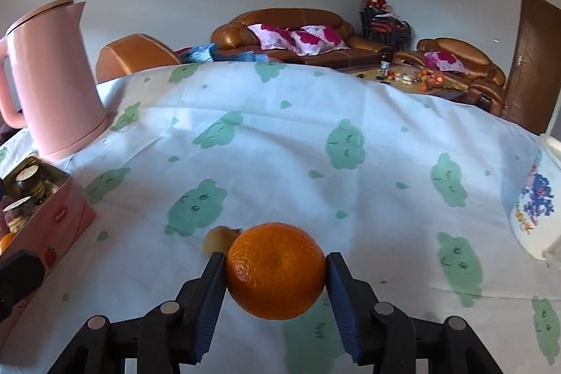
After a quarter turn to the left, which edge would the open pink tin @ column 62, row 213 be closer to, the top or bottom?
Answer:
bottom
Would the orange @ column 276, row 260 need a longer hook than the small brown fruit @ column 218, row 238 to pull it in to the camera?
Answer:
no
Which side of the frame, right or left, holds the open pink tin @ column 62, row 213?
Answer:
left
